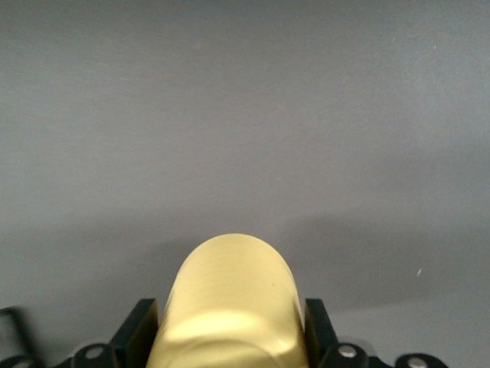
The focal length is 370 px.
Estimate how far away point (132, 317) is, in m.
0.139
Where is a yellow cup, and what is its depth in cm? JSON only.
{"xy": [228, 353], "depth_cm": 11.9}
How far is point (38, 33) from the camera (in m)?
0.277
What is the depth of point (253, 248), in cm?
18.5
